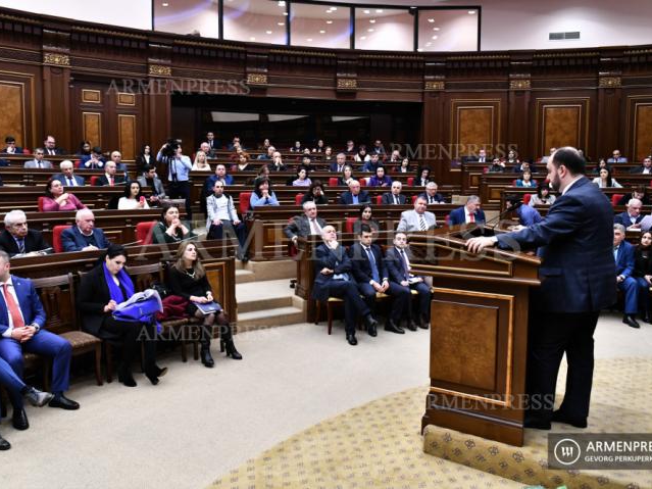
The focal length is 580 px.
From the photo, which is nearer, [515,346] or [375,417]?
[515,346]

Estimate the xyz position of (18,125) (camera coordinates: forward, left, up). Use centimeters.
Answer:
(1062, 563, 219)

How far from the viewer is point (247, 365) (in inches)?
187

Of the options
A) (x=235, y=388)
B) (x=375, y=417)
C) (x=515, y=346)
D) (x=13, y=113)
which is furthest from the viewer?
(x=13, y=113)

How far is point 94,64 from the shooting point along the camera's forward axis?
36.8 feet

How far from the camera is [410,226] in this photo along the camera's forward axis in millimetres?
7116

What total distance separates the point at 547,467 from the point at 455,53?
12588mm

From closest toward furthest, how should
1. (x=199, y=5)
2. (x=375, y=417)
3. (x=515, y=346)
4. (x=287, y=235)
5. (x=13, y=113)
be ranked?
(x=515, y=346), (x=375, y=417), (x=287, y=235), (x=13, y=113), (x=199, y=5)

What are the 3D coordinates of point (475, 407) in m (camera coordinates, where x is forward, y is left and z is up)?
(2.80, -0.73, -0.79)

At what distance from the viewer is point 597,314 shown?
9.05ft

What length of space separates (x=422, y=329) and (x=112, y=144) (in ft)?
27.6

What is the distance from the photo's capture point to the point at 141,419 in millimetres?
3677

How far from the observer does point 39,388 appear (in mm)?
4154

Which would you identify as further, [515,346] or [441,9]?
[441,9]

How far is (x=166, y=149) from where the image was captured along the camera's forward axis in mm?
8980

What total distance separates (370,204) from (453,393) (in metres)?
5.30

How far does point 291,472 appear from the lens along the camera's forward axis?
285 centimetres

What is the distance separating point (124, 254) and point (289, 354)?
1618mm

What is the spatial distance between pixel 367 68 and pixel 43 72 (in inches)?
276

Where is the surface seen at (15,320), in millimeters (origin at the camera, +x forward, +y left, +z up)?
(3851, 2061, -502)

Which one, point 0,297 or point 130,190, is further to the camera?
point 130,190

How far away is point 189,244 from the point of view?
16.3ft

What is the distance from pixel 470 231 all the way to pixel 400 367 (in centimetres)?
191
